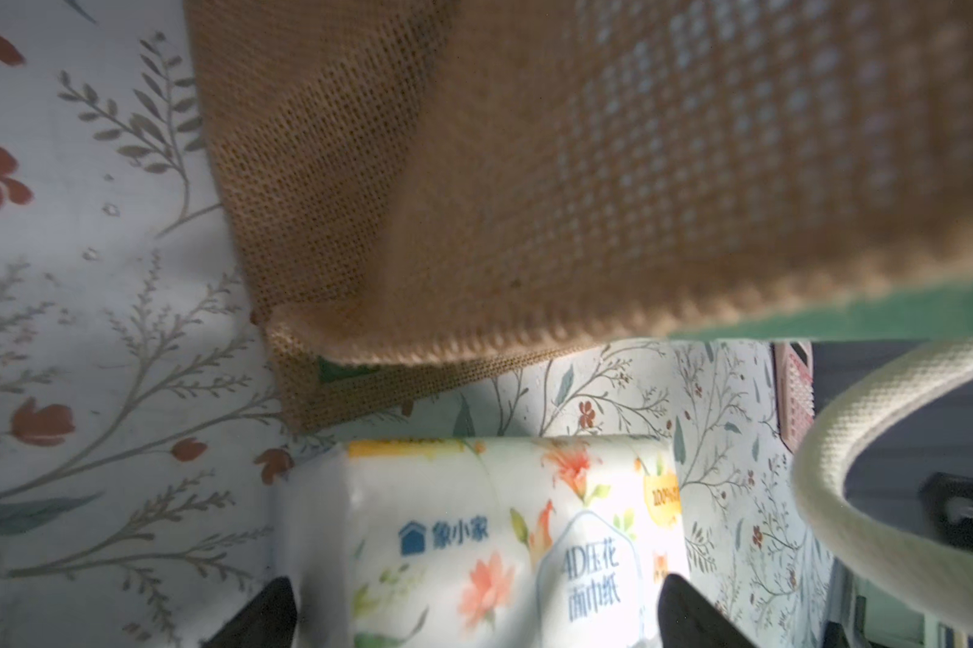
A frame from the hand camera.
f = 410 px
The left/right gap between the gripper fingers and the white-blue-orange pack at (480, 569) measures 0.001 m right.
